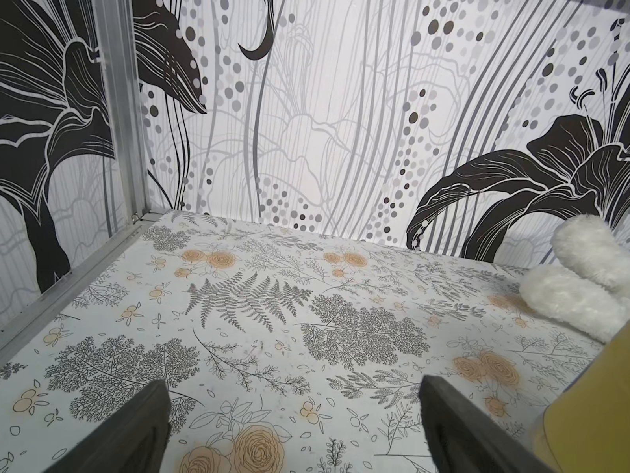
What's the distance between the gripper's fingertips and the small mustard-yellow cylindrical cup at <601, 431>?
0.213m
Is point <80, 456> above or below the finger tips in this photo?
below
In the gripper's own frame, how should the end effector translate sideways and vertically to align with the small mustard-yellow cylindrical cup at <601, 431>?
right 0.192m / down 0.087m
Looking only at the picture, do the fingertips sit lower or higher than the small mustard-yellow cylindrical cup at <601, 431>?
higher
